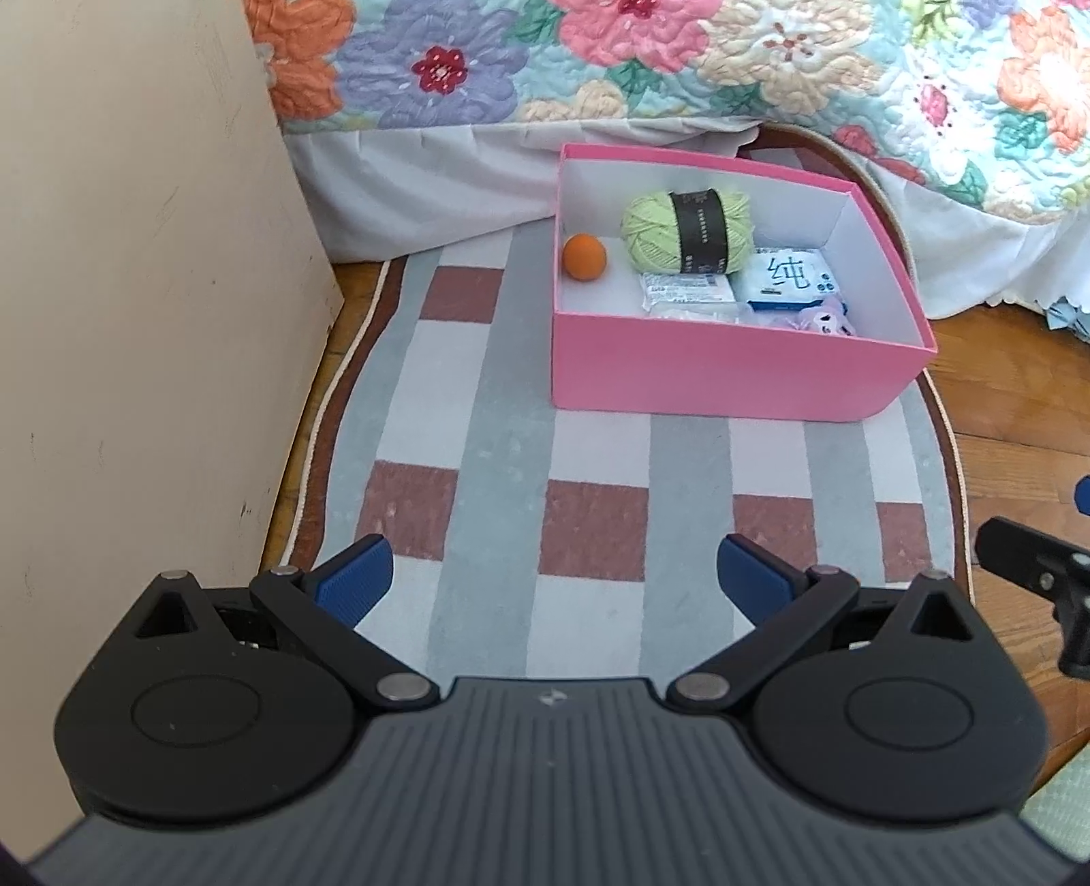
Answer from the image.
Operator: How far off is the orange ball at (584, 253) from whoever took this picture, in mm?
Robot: 429
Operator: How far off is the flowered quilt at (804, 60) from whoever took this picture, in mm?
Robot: 301
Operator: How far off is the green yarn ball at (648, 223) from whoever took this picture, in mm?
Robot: 397
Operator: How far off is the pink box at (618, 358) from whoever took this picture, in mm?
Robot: 326
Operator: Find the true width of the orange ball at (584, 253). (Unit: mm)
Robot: 40
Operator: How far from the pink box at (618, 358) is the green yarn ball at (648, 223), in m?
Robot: 0.148
